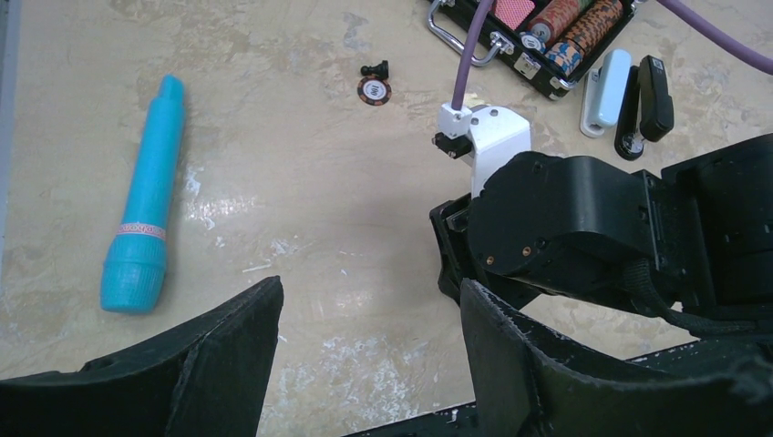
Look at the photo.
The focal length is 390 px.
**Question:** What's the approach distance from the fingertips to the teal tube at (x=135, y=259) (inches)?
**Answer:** 4.1

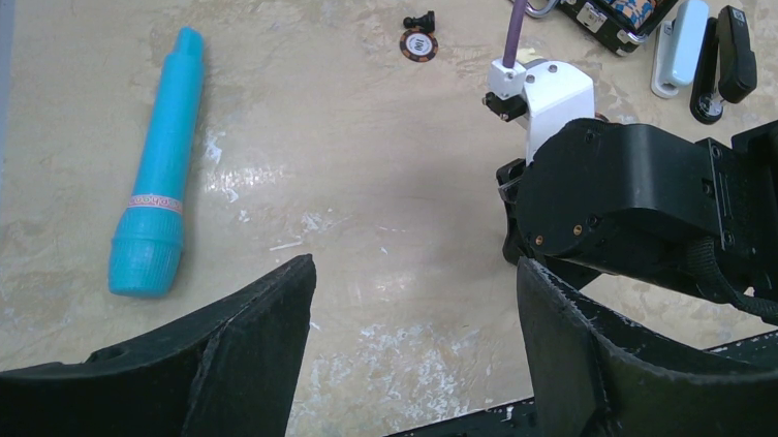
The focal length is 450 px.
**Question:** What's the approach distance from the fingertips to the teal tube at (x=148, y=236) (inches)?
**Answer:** 4.1

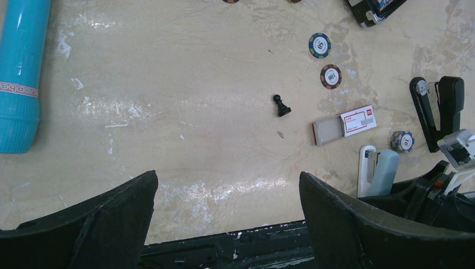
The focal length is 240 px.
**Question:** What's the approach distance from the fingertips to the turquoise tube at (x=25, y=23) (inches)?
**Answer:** 6.6

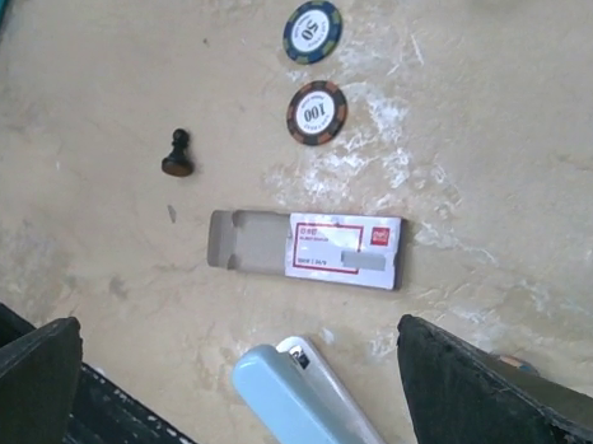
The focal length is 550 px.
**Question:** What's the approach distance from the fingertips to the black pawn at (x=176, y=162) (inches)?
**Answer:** 9.1

